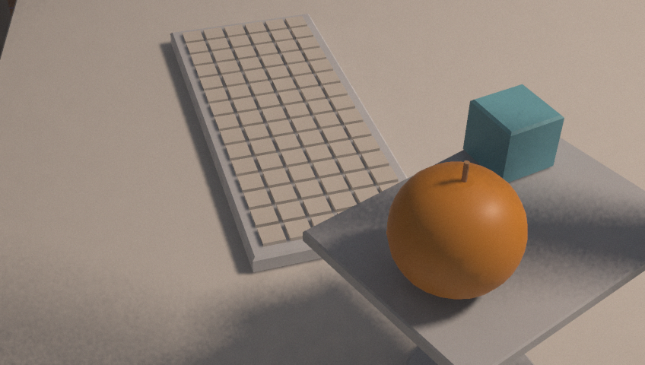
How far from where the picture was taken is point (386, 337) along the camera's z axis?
0.570 meters

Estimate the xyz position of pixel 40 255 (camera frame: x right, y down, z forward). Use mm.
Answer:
(-190, 50, 619)

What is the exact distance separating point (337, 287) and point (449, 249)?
226 mm

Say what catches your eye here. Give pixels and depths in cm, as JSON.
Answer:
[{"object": "keyboard", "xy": [282, 131], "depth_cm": 70.3}]

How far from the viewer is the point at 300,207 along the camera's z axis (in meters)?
0.636

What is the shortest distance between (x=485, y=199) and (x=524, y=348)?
70 millimetres

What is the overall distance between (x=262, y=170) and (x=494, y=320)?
0.294m

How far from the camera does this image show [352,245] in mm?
446

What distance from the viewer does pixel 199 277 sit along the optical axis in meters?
0.607

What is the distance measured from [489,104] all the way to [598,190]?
0.241 ft

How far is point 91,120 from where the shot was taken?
738 mm

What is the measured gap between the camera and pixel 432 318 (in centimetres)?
41.1

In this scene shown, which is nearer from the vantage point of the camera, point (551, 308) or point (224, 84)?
point (551, 308)

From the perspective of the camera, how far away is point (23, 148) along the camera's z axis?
0.708 metres

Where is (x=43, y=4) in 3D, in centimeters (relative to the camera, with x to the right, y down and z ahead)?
(-26.8, -17.2, 88.1)

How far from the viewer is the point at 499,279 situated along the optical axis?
396 millimetres
